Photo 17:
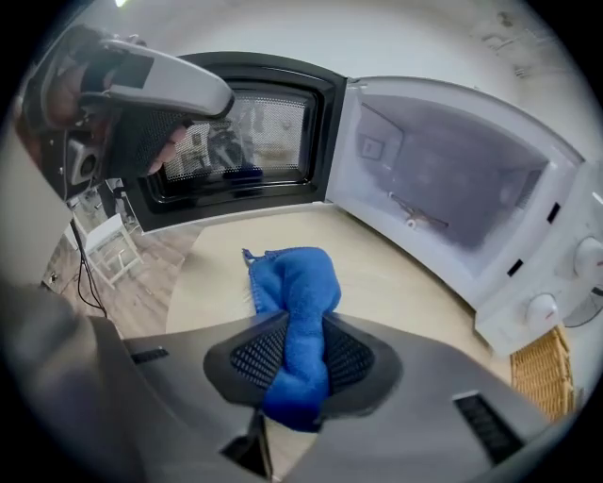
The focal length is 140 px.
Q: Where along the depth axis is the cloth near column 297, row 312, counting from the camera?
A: 10 cm
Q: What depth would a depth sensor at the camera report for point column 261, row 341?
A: 7 cm
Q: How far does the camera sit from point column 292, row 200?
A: 26 cm
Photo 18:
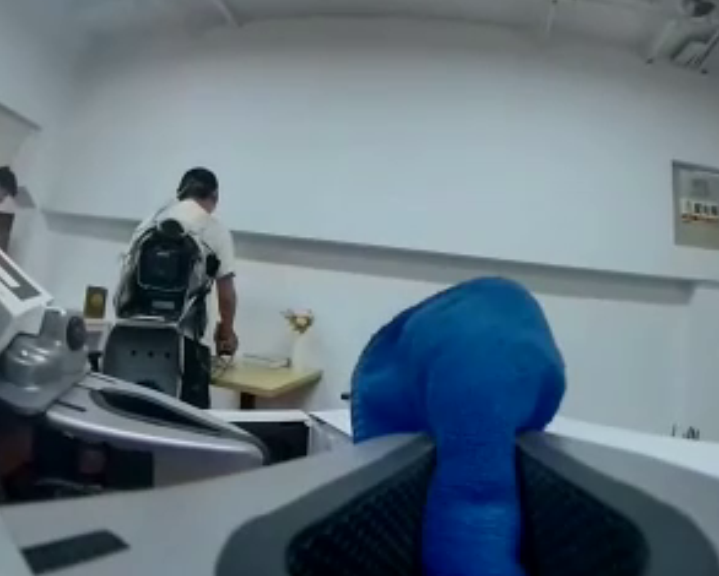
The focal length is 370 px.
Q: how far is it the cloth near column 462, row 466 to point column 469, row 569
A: 3 cm
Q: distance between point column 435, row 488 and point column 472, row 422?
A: 2 cm
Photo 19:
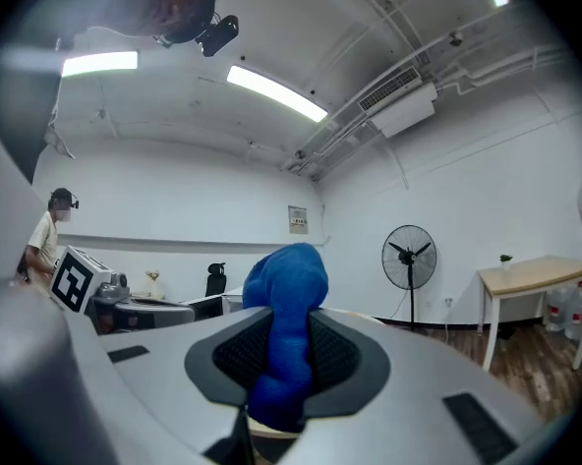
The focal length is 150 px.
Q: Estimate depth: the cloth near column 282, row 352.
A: 9 cm
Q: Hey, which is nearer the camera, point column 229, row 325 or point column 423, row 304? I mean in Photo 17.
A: Point column 229, row 325
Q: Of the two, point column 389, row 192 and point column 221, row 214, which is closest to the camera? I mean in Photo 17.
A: Point column 221, row 214
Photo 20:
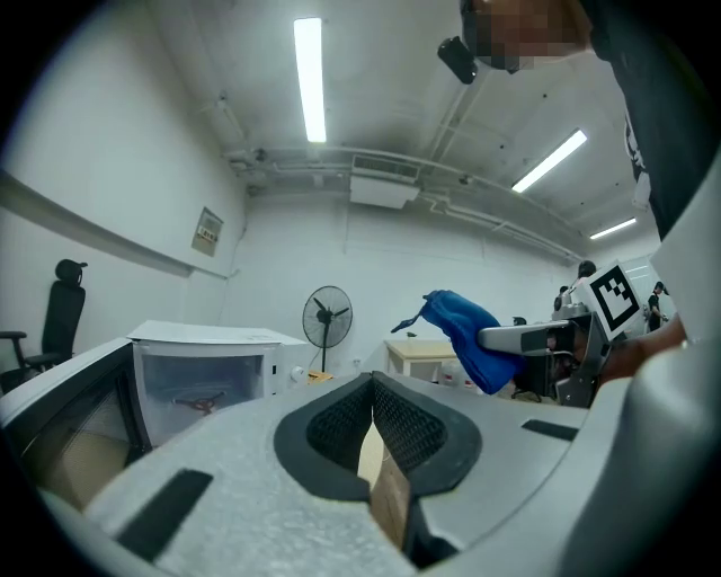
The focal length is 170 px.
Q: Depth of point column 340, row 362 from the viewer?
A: 230 cm
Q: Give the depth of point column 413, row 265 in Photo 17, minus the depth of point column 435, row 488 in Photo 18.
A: 9 cm
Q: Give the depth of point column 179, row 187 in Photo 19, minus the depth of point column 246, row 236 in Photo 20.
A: -62 cm
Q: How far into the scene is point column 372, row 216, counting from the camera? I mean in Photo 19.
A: 229 cm
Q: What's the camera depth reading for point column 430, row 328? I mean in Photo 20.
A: 256 cm
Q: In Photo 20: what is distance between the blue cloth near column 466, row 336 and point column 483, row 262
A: 343 cm
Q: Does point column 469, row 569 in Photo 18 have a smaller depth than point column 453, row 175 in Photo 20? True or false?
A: True
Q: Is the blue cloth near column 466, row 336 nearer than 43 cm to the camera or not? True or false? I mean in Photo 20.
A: True
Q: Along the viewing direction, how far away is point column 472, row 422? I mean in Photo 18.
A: 10 cm
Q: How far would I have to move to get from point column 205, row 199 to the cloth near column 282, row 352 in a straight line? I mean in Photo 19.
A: 237 cm
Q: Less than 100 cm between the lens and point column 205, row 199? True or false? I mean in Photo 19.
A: False
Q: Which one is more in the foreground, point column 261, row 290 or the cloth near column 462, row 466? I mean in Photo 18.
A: The cloth near column 462, row 466
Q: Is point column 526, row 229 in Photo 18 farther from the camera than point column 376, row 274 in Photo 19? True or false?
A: False
